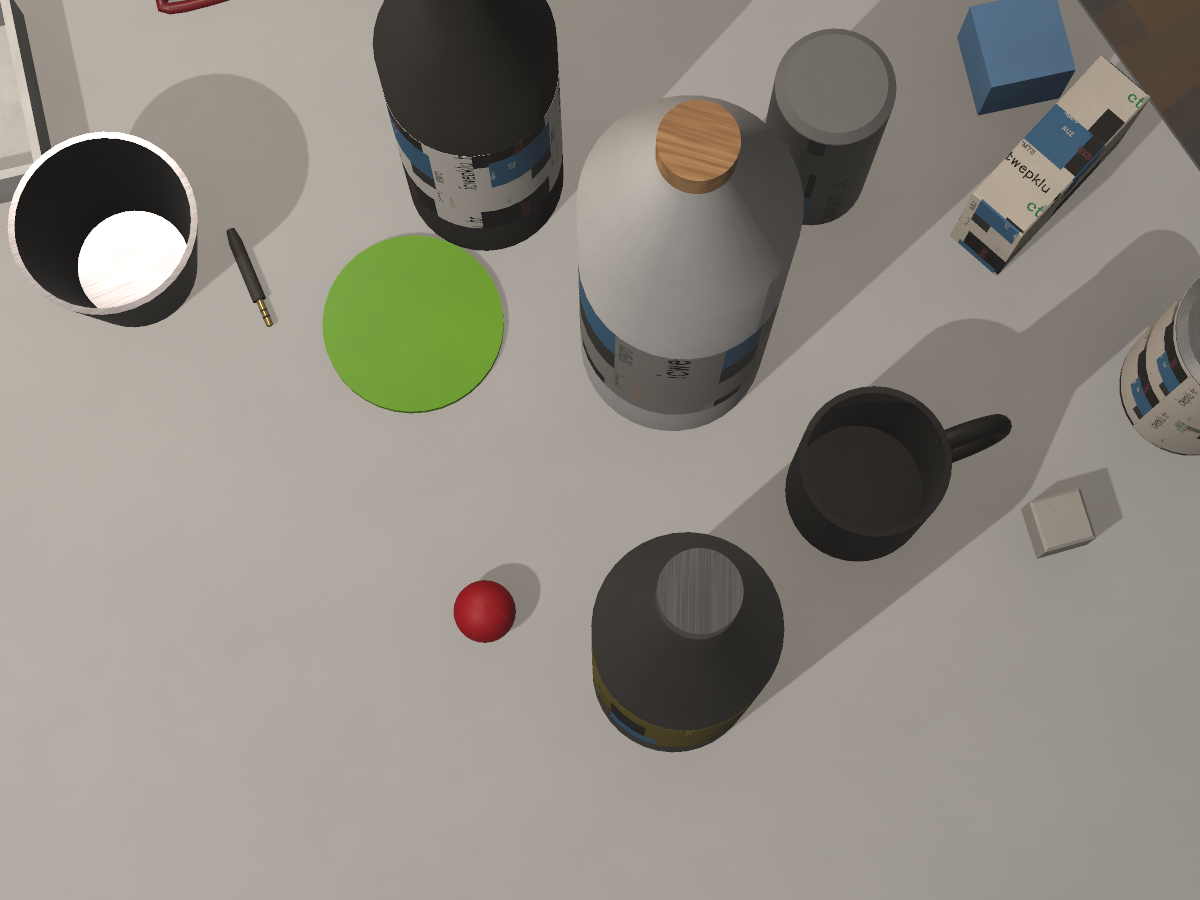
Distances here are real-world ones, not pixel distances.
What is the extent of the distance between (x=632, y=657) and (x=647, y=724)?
0.242ft

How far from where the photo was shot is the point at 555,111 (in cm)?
102.6

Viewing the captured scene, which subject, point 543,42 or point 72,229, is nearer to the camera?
point 543,42

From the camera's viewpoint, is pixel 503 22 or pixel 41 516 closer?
pixel 503 22

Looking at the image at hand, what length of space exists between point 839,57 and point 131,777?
0.46m

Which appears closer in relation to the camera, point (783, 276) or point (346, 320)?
point (783, 276)

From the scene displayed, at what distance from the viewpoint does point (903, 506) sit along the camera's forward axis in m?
1.12

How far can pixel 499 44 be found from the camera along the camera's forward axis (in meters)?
0.93

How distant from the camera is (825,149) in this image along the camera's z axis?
3.382ft

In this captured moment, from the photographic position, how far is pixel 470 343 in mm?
1137

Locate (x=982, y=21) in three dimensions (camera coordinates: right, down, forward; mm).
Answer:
(182, -204, 1127)

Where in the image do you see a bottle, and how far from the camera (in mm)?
(683,257), 880 mm

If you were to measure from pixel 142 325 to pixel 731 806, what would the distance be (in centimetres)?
36.3

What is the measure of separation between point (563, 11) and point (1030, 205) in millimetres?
257

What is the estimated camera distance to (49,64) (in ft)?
3.83

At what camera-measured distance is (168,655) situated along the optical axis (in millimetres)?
1113

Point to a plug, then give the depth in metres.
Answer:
(248, 273), 1.140 metres

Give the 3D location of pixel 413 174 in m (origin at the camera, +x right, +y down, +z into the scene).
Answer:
(-0.085, -0.125, 1.071)

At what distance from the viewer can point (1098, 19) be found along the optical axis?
2.15m
